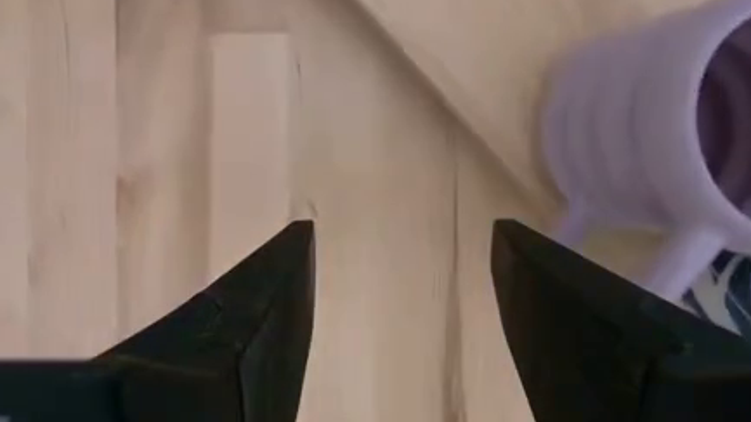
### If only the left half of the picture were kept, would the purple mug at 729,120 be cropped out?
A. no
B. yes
B.

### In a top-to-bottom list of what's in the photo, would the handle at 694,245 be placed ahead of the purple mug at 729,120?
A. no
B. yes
A.

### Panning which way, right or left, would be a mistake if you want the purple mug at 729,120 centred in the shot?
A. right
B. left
B.

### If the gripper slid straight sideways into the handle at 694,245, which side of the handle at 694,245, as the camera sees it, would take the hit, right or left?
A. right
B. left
B.

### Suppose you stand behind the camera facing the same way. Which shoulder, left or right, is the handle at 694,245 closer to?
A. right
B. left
A.

